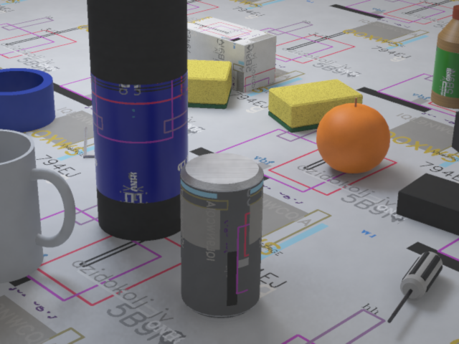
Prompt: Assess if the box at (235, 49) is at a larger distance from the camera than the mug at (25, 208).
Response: yes

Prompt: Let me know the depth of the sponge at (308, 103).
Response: 111.1 centimeters

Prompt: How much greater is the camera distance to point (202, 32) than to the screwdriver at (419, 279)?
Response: 47.5 centimeters

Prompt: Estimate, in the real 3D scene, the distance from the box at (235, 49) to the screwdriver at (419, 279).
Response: 52.8 centimeters

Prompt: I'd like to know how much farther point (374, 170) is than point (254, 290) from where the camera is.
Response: 26.2 centimeters

